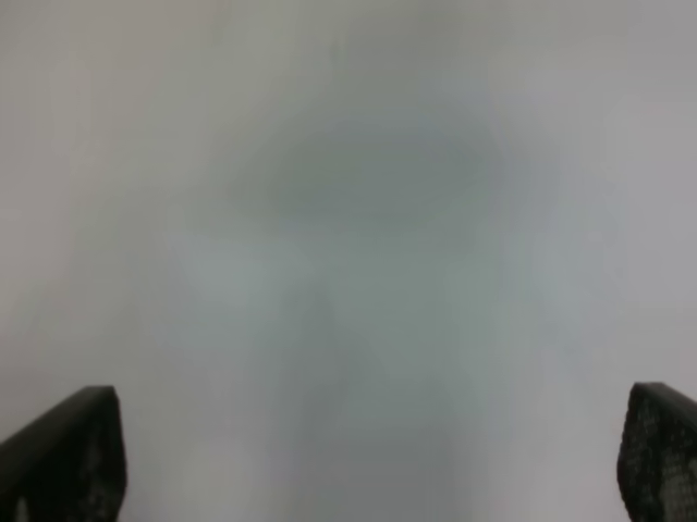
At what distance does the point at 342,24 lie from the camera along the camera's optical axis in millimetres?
436

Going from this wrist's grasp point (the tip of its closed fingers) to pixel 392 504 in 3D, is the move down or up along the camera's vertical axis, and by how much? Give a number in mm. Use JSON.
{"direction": "down", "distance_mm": 87}

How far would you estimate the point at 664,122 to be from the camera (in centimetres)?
39.6

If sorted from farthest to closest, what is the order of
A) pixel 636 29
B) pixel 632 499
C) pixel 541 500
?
1. pixel 636 29
2. pixel 541 500
3. pixel 632 499

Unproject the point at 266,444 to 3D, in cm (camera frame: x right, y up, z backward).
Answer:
(-4.1, -9.2, -33.8)

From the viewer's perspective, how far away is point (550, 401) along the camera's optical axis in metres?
0.338

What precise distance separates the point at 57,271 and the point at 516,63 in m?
0.307

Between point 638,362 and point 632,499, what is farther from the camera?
point 638,362

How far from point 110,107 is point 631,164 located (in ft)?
1.057

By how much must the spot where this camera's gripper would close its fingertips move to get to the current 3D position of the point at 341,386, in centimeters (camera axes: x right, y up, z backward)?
(-0.7, -3.4, -22.7)

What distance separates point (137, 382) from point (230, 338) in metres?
0.054

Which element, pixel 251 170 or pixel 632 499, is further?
pixel 251 170

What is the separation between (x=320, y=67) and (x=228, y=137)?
3.00 inches

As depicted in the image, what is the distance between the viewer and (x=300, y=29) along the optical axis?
437 mm

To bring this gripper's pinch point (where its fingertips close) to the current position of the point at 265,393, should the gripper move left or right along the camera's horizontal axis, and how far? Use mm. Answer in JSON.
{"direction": "left", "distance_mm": 48}

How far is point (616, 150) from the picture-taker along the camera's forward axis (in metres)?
0.391

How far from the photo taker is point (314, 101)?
417 mm

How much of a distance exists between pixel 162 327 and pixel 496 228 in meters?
0.196

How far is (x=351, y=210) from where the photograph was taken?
387 mm

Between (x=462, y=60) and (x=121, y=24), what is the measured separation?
0.750 ft

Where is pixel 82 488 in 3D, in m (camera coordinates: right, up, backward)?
(-0.041, -0.035, -0.104)

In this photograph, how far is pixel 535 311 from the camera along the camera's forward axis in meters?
0.356

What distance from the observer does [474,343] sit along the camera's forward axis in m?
0.352

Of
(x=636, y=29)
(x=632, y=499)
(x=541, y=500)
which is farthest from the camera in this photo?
(x=636, y=29)

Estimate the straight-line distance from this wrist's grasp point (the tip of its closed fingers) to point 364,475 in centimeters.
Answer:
22.3

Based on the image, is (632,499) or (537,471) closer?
(632,499)

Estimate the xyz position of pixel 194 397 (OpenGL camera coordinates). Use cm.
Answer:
(-8.1, -7.0, -35.0)
